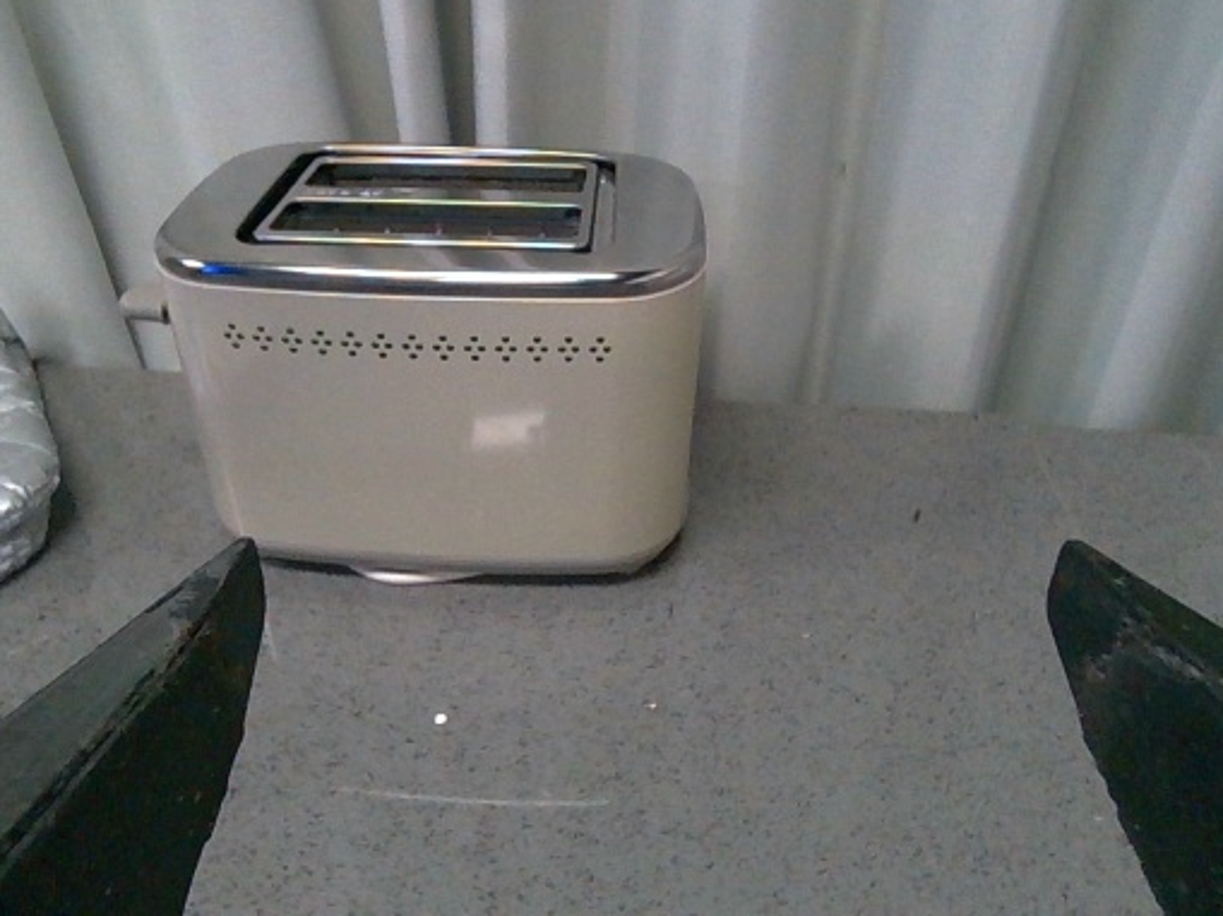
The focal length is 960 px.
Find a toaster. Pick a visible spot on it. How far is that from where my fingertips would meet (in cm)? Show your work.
Where the fingertips would meet: at (634, 566), depth ≈ 10.0 cm
Toaster: at (438, 364), depth ≈ 41.4 cm
Forward = object depth − fingertip depth = 41.4 − 10.0 = 31.4 cm
Right of the fingertips ≈ -6.0 cm
Down from the fingertips ≈ -1.7 cm
Distance = √(forward² + right² + down²) = √(31.4² + (-6.0)² + (-1.7)²) = 32.0 cm
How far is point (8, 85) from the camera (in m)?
0.573
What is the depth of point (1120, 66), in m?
0.551
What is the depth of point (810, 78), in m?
0.567
